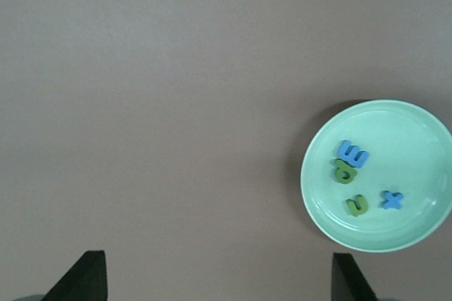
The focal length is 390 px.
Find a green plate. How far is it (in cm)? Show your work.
Pixel: (413, 160)
Edge pixels: (381, 100), (381, 251)
Apparent span = 251 - 100 = 151 px
True span ~ 19.8 cm
Distance = focal length * true span / apparent span = 390 * 19.8 / 151 = 51.1 cm
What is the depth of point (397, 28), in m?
0.477
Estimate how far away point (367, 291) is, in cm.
12.0
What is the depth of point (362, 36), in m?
0.481
